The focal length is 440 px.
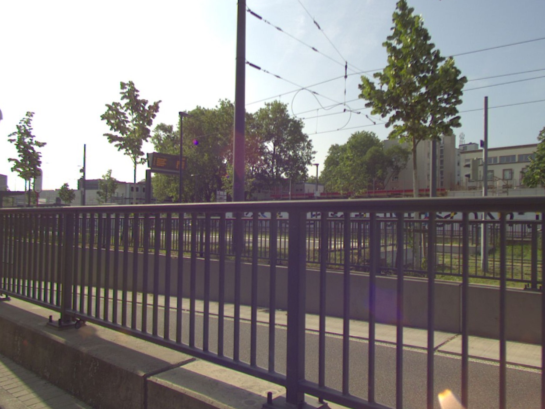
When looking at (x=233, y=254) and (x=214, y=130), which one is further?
(x=214, y=130)

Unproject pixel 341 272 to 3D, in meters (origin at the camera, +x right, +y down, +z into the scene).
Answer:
(1.30, 1.24, 8.29)

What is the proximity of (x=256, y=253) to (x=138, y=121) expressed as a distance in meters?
8.04

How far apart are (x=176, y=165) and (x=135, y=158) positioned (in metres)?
2.45

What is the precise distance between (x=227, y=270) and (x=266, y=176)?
60103 mm

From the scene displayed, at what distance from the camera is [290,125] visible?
7181 centimetres

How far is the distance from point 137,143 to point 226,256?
770 cm

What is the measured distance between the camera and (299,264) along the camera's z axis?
9.61m

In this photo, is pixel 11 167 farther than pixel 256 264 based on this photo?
Yes

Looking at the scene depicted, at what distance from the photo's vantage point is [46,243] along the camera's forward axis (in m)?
3.83

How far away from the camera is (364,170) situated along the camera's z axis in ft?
88.2

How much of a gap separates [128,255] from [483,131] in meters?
10.4

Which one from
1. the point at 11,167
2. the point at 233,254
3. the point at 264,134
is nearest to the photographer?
the point at 233,254

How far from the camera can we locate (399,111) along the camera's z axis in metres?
8.56

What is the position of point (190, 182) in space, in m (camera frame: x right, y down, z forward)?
(-11.10, -2.85, 58.76)

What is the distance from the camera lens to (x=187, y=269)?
11.1 metres

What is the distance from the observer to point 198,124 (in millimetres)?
62185

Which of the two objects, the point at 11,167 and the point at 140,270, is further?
the point at 11,167

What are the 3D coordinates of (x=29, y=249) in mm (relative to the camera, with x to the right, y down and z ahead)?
(-2424, 435, 4264)

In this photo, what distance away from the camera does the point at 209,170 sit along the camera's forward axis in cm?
6029

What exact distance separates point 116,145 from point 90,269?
4.23m

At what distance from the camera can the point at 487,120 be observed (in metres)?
11.9

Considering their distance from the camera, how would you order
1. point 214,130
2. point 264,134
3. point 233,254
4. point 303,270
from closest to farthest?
point 303,270 < point 233,254 < point 214,130 < point 264,134
